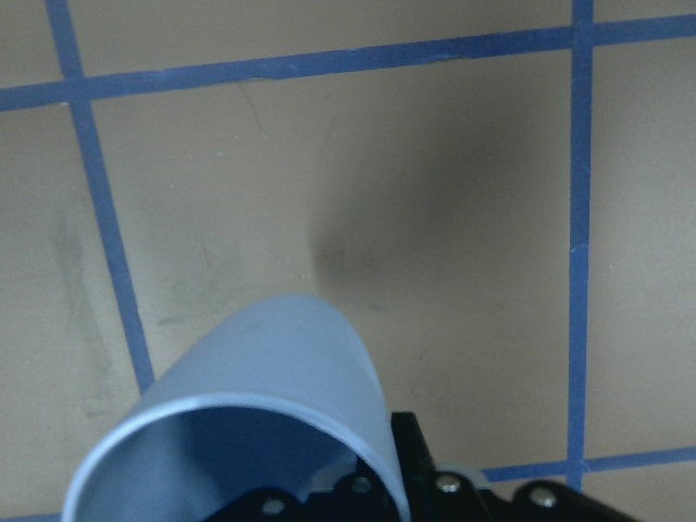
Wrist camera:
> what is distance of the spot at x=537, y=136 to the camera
24.4 centimetres
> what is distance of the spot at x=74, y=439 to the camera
28.5 centimetres
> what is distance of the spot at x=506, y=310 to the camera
26.9 centimetres
